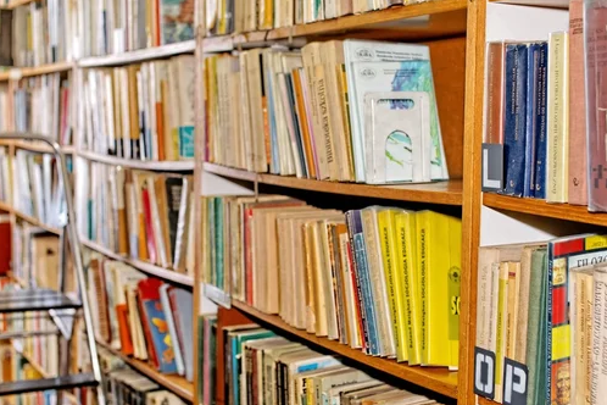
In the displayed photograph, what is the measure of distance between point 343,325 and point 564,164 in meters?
0.59

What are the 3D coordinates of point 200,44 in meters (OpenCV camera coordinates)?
(-0.24, -0.37, 2.26)

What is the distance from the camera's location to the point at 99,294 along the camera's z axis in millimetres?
2927

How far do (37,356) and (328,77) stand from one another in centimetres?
244

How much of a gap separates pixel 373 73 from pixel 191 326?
1101 mm

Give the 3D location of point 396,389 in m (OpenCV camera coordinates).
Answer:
(0.17, 0.33, 1.69)

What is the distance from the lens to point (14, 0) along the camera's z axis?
3970 mm

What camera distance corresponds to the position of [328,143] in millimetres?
1706

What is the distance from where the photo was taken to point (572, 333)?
48.6 inches

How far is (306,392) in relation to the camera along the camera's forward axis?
1800 mm

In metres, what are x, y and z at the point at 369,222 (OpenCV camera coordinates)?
(0.11, 0.03, 1.57)

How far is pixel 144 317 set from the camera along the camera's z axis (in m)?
2.60

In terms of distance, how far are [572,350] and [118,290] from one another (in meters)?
1.76

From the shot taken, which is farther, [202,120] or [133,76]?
[133,76]

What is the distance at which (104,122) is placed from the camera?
2920 mm

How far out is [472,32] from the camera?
1326 millimetres

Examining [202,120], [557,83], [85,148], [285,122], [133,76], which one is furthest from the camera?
[85,148]

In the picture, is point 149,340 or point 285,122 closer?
point 285,122

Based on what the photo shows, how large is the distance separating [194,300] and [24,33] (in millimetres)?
2047

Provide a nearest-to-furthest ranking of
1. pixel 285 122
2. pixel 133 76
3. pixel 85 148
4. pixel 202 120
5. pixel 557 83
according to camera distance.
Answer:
pixel 557 83
pixel 285 122
pixel 202 120
pixel 133 76
pixel 85 148

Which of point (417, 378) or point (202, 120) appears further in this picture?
point (202, 120)

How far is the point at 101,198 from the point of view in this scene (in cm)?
296

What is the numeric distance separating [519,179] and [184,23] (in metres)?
1.44
